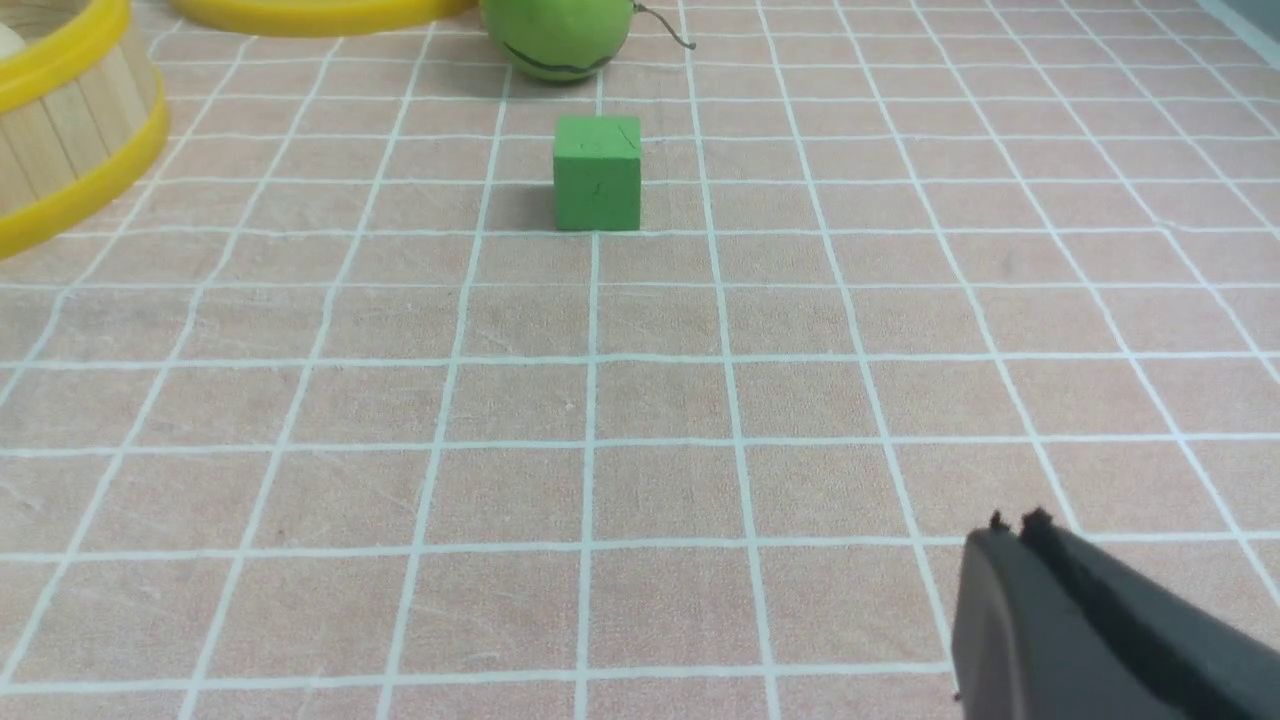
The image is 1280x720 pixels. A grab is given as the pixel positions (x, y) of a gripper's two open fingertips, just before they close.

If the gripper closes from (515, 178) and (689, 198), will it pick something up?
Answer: Yes

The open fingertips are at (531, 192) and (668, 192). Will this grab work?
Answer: Yes

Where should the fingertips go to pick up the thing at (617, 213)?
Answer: [[533, 191], [665, 192]]

